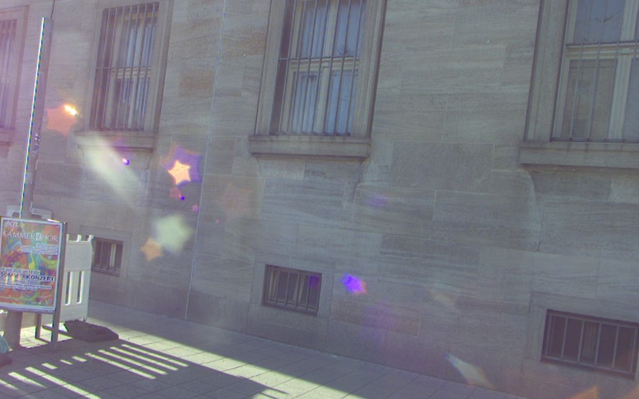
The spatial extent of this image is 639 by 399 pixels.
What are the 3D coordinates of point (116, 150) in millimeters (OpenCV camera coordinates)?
(-3197, -747, 8918)

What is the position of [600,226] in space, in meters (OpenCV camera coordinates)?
(2.76, 0.27, 6.27)

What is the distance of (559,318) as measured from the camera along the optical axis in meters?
6.44

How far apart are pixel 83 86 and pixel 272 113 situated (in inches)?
145

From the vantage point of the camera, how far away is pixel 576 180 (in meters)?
6.41

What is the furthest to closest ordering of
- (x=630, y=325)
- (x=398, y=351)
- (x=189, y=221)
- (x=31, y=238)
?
(x=189, y=221)
(x=398, y=351)
(x=630, y=325)
(x=31, y=238)

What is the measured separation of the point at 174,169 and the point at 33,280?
3.37 meters

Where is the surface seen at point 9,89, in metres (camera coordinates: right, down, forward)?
(-5.65, -1.94, 10.15)

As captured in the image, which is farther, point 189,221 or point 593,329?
point 189,221

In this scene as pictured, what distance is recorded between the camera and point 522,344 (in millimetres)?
6405

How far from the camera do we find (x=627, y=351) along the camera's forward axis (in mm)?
6232

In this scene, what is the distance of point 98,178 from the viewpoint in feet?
29.8

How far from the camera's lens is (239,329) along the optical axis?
25.3 ft

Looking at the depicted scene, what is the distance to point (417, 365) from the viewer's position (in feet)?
22.3

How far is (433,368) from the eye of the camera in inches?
263

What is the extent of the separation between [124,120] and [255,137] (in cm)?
287

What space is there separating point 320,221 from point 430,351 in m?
1.99

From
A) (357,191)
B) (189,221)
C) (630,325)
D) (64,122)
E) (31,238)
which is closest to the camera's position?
(31,238)

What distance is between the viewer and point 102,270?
895 cm

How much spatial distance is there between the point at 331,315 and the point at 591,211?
3.02m

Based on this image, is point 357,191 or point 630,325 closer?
point 630,325

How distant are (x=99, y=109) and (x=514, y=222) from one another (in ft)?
20.8

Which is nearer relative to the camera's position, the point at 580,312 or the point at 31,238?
the point at 31,238
